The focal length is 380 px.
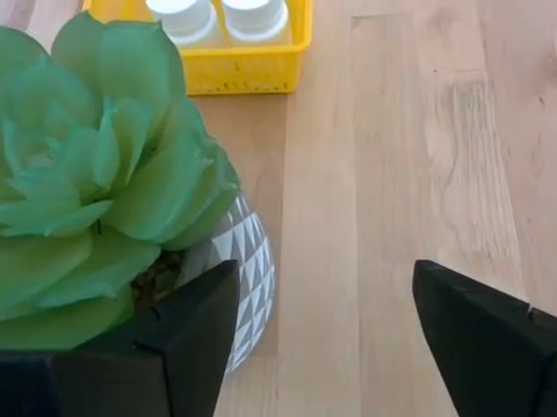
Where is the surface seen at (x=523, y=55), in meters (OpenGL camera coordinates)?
(0.173, 0.108, -0.259)

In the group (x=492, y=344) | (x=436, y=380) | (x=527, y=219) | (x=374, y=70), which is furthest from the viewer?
(x=374, y=70)

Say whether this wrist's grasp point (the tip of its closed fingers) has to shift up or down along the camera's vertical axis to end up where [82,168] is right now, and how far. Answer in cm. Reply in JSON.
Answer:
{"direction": "up", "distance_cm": 2.8}

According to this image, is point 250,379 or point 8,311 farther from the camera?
point 250,379

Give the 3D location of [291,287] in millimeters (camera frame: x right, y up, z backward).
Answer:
(8, -48, -225)

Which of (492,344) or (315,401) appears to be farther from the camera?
(315,401)

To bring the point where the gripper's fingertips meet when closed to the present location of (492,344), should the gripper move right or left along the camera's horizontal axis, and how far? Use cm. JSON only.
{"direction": "right", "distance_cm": 2.7}

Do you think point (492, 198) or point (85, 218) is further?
point (492, 198)

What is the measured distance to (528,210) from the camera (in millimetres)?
221

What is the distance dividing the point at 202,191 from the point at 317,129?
0.607 ft

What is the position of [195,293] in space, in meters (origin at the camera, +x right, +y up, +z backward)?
(-0.018, -0.018, -0.082)

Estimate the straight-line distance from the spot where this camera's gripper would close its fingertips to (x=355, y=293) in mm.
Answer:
119

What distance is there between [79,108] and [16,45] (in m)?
0.022

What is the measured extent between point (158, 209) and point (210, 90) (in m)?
0.205

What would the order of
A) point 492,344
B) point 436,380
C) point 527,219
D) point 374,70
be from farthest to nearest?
1. point 374,70
2. point 527,219
3. point 436,380
4. point 492,344

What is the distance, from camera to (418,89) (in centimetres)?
26.1

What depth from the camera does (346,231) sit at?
0.763ft

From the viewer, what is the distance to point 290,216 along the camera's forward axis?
0.241 metres

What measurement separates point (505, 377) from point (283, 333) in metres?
0.161

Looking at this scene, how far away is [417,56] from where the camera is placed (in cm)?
27.0

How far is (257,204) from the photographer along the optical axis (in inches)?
9.71

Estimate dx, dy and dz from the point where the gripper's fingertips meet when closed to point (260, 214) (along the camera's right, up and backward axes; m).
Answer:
(-0.025, 0.015, -0.135)

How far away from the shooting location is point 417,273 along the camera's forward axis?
102mm

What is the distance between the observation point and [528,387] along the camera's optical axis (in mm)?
60

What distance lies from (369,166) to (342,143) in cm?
2.5

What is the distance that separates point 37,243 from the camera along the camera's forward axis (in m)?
0.082

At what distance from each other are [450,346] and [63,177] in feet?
0.307
